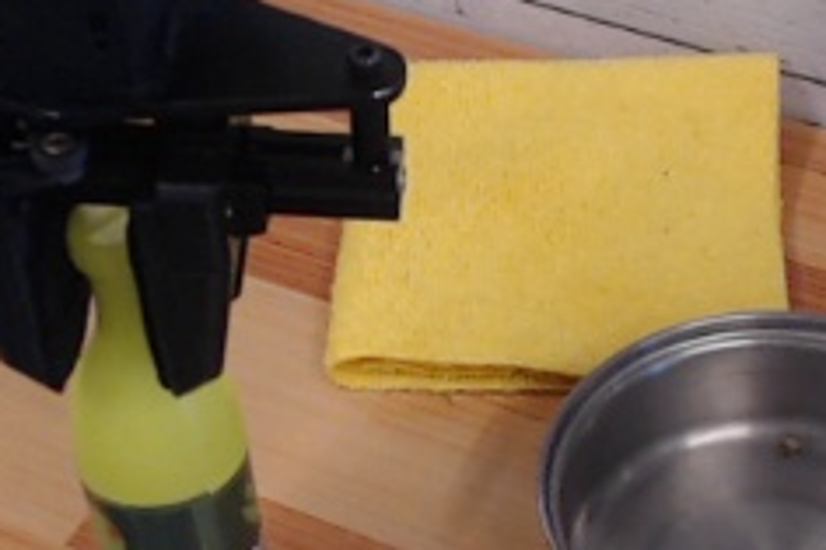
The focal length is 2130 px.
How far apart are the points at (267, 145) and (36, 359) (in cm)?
5.9
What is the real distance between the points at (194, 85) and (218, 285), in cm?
3.7
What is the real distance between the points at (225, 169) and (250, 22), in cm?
2.3
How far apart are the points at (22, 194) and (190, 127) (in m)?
0.030
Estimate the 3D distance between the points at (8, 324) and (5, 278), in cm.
1.2
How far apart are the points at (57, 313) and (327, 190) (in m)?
0.062
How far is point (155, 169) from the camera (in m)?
0.338
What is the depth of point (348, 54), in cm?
32.8
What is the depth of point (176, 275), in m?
0.345
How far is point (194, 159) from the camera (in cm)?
33.4
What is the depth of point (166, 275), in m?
0.345
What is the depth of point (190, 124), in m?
0.334
